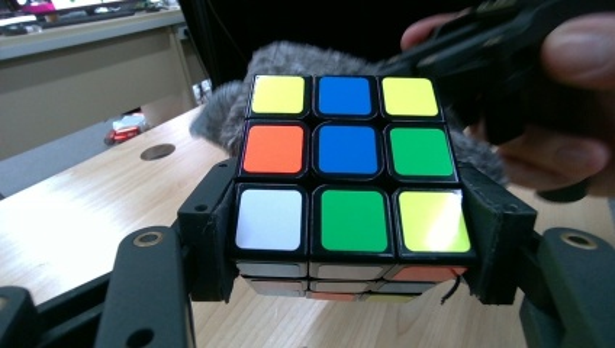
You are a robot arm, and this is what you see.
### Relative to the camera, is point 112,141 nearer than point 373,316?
no

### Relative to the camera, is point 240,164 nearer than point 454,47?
yes

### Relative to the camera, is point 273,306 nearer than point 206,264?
no

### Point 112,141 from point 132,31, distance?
76.8 centimetres

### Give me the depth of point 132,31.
149.7 centimetres

